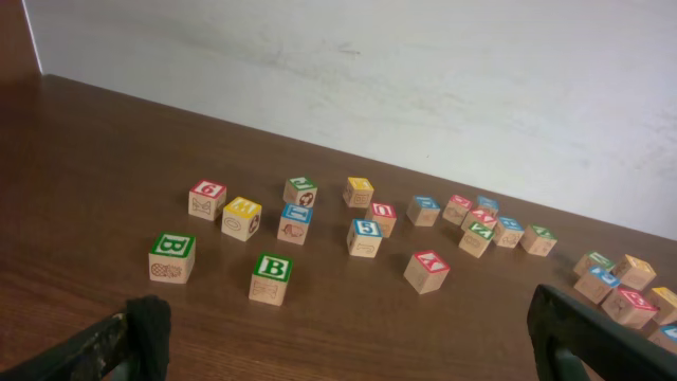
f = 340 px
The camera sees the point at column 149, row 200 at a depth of 38.2 centimeters.
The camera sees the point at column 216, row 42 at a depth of 56.0 centimeters.
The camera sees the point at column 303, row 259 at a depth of 36.3 centimeters.
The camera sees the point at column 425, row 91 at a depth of 56.4 centimeters.
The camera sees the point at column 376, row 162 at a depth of 62.6 centimeters.
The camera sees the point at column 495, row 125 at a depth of 58.0 centimeters.
